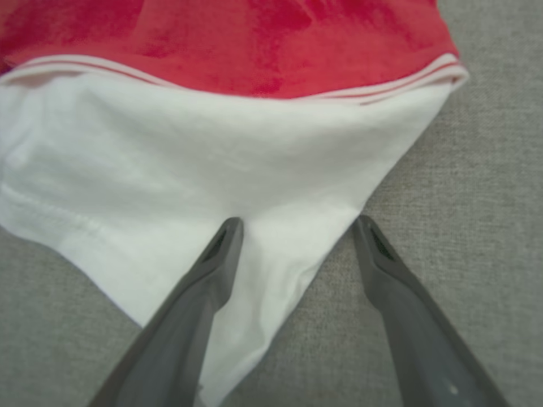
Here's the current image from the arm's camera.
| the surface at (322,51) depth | 10.9 cm |
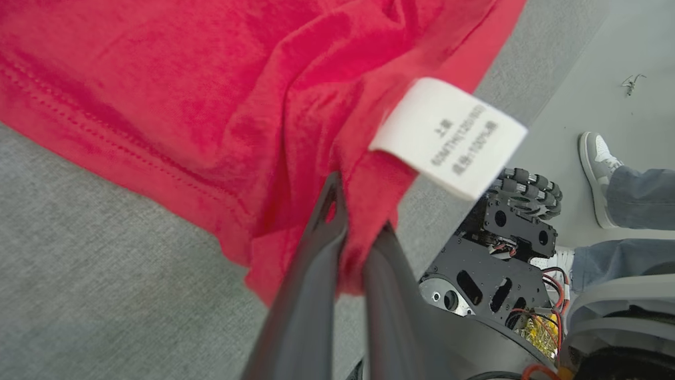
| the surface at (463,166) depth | 7.0 cm |
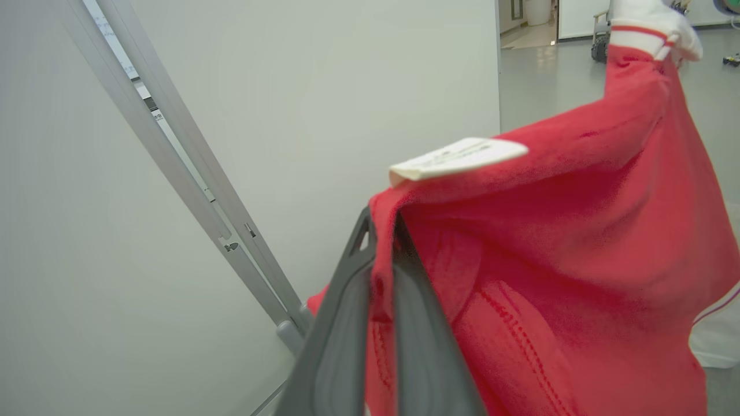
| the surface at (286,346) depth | 67.9 cm |
